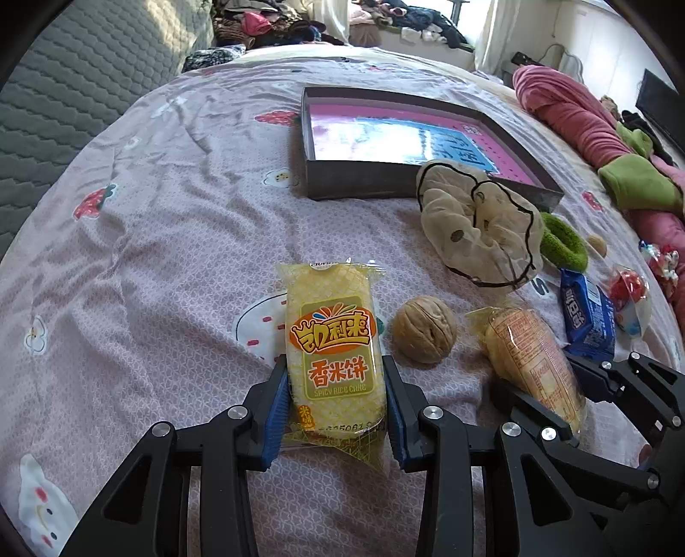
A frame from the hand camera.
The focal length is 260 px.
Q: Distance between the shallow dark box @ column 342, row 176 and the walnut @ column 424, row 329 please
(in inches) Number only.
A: 5.3
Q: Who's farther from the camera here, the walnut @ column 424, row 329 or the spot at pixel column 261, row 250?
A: spot at pixel column 261, row 250
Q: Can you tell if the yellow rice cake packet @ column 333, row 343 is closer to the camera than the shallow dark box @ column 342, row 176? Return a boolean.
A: true
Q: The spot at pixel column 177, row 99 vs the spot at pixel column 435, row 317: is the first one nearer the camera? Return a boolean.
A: false
